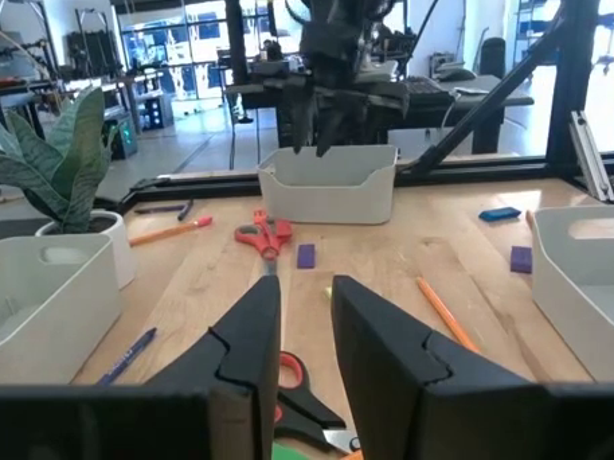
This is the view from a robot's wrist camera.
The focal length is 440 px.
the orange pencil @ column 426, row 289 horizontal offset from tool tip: 14cm to the right
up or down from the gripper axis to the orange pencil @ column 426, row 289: down
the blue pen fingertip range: 31cm
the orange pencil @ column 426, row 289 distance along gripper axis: 28cm
